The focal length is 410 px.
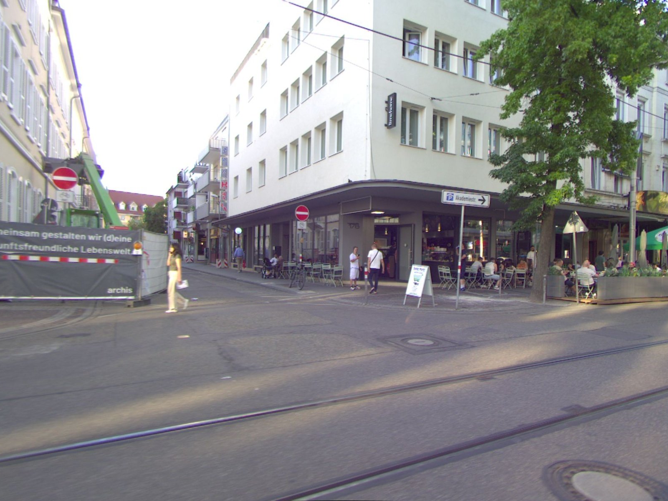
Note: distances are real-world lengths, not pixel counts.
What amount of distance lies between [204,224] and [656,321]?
41.8 meters

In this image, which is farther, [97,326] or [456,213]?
[456,213]

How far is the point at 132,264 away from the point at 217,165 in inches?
1181

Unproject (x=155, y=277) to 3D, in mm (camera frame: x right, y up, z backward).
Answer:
(-5691, -843, -13296)

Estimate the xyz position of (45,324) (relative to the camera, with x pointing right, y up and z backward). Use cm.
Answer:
(-550, -135, -802)

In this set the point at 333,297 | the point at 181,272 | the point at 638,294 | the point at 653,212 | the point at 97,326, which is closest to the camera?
the point at 97,326

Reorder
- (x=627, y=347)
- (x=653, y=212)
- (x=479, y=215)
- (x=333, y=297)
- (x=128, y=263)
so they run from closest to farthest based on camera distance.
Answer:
(x=627, y=347) < (x=128, y=263) < (x=333, y=297) < (x=479, y=215) < (x=653, y=212)

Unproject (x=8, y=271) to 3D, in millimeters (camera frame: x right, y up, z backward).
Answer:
(-7766, -485, -10062)

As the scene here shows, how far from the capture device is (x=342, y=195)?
55.5 ft

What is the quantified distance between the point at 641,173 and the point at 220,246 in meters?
32.6

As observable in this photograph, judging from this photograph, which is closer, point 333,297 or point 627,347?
point 627,347

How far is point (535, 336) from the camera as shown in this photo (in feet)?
24.2

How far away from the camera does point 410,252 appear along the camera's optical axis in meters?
16.8

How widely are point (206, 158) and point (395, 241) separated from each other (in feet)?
97.9

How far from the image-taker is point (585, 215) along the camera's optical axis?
21.7 meters

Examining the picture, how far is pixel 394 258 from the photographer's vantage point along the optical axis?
17.3 metres

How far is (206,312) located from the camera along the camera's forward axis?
31.5ft

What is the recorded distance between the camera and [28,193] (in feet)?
57.7

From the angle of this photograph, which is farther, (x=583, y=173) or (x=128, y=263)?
(x=583, y=173)

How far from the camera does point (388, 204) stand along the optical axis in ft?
52.8

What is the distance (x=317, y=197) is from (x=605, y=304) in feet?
36.8

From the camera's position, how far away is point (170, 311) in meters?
9.93

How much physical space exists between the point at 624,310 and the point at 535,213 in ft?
14.9
